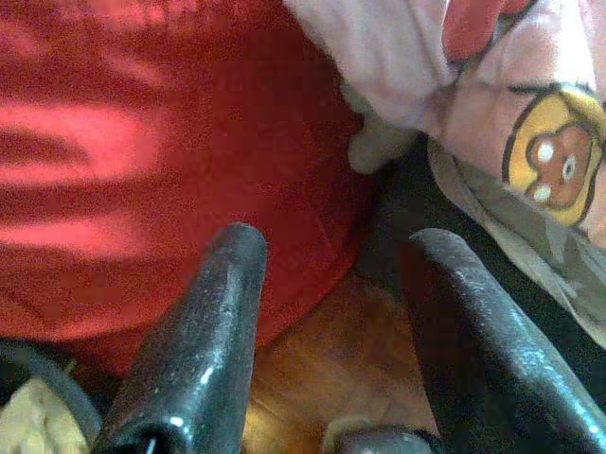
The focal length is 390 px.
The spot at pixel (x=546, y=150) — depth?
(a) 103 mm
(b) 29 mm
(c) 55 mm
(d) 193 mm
(d) 193 mm
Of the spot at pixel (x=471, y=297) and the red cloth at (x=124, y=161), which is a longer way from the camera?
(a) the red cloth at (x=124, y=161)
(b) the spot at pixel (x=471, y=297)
(a) the red cloth at (x=124, y=161)
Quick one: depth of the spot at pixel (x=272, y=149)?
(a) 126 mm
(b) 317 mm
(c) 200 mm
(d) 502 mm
(b) 317 mm
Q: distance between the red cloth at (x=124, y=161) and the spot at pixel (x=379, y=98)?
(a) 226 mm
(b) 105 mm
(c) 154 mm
(c) 154 mm
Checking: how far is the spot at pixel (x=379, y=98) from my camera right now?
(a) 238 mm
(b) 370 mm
(a) 238 mm
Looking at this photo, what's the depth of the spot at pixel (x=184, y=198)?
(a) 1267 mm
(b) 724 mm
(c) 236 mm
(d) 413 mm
(c) 236 mm
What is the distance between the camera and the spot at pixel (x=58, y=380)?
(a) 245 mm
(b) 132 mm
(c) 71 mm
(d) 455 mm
(a) 245 mm
